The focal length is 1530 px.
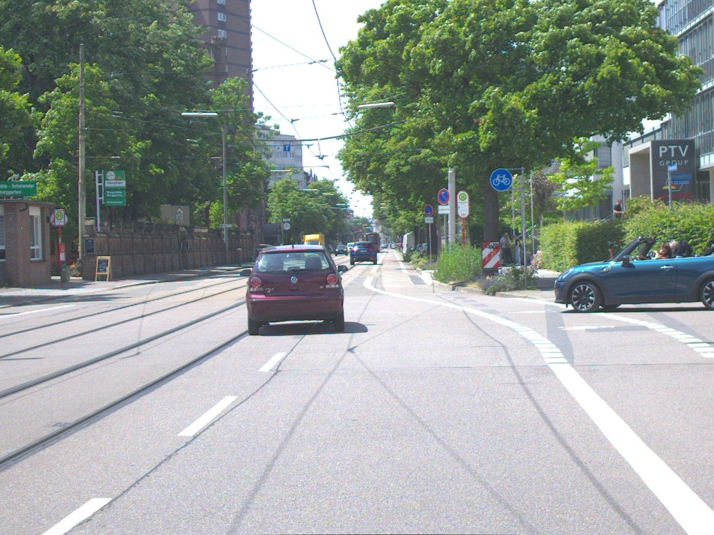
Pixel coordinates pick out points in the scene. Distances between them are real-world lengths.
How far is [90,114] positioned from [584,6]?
123ft

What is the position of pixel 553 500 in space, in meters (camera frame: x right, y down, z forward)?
(1.20, 1.41, 9.28)

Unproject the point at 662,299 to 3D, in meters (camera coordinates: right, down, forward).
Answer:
(5.65, 0.59, 28.20)

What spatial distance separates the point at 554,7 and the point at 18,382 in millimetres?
29056

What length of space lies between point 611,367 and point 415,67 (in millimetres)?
34385

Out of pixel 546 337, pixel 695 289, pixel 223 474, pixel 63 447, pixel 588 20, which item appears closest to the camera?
pixel 223 474

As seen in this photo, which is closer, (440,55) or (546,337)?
(546,337)

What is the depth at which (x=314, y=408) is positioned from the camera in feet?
47.3

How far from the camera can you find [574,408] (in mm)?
14359

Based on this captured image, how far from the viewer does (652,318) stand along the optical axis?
2725 cm

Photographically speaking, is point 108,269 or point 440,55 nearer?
point 440,55

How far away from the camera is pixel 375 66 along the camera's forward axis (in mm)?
47487

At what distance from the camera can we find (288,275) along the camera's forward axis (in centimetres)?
2470

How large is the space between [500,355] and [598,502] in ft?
35.3

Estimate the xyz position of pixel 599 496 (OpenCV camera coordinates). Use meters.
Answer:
(1.50, 1.41, 9.48)

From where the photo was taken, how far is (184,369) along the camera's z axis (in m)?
19.4

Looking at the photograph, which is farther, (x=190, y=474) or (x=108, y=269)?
(x=108, y=269)

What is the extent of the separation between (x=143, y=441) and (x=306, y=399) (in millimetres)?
3340

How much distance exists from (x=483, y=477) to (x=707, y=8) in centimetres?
6138

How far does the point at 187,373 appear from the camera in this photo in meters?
18.6

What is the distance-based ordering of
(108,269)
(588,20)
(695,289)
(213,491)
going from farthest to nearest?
(108,269)
(588,20)
(695,289)
(213,491)

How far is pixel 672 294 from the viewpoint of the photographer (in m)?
28.1

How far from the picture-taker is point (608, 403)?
14.7 metres
